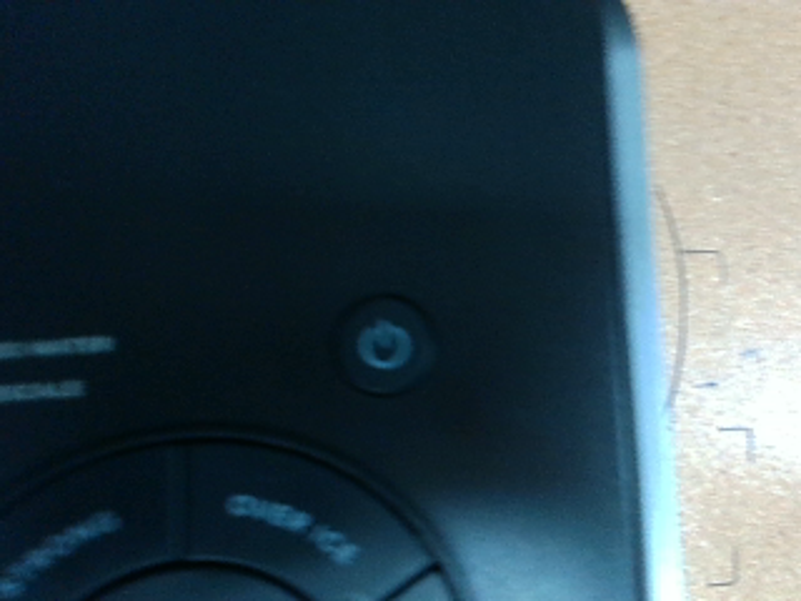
A gripper closing on the round power button needs an opening of about 0.012 m.
The depth of the round power button is 0.092 m.
